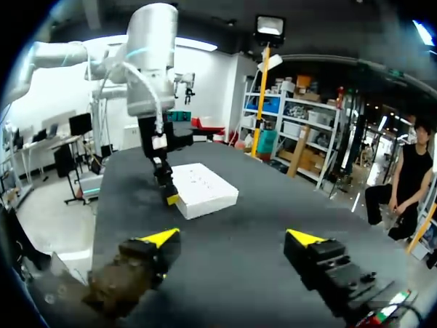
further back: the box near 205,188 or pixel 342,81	pixel 342,81
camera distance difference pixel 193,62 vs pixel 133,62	267.3cm
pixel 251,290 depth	17.0cm
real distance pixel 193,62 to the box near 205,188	346.9cm
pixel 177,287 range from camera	16.7cm
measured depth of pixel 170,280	17.5cm
